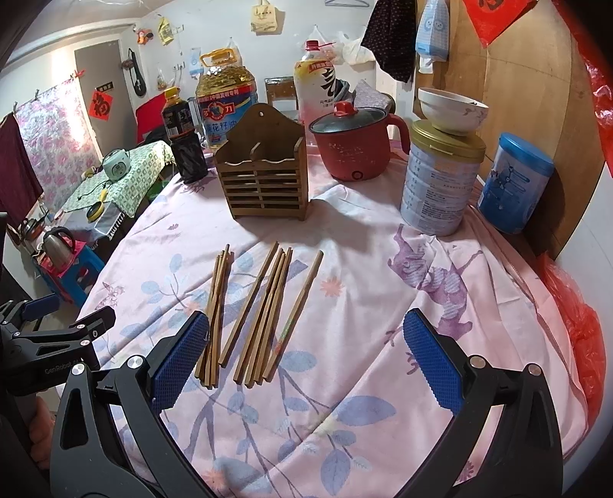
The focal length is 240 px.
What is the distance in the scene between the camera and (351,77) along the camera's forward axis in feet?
6.388

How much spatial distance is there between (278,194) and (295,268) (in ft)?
0.423

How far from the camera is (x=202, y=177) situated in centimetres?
57.4

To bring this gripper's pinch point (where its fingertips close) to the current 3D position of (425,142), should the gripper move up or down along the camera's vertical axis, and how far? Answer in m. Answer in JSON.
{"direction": "up", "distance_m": 0.184}

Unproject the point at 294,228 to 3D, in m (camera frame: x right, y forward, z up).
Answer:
(-0.022, 0.404, 0.030)

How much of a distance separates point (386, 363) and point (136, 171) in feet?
6.133

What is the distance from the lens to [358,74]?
190.8 centimetres

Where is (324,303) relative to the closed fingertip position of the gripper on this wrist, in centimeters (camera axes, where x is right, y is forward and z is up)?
(2.1, 16.8, -3.8)

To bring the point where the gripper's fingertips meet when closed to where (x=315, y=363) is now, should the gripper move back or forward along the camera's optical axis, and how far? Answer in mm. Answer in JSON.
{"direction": "forward", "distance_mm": 113}

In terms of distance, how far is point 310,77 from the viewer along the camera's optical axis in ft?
1.489

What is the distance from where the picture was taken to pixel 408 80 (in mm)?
964

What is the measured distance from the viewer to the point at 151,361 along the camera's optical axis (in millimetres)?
65

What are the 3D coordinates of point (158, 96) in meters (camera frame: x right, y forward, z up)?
(-1.762, 1.948, 1.761)

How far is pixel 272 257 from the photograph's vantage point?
14.23 inches

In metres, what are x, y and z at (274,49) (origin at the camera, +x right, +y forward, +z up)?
(-0.334, 1.776, 1.995)

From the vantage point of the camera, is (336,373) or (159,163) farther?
(159,163)

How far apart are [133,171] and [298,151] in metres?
1.643

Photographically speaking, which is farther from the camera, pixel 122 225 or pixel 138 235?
pixel 122 225

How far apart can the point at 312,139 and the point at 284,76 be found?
81.55 inches

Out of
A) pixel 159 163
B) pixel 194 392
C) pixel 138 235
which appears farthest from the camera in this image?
pixel 159 163

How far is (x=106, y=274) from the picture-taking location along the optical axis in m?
0.341

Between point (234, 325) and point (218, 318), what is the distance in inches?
1.07

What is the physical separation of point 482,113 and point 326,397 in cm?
41.1

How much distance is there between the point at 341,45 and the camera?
1654 mm

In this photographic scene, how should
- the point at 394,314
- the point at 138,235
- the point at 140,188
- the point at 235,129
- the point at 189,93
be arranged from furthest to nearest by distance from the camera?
1. the point at 189,93
2. the point at 140,188
3. the point at 138,235
4. the point at 235,129
5. the point at 394,314

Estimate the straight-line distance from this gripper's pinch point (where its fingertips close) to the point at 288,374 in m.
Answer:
0.151

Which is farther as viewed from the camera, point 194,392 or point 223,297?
point 223,297
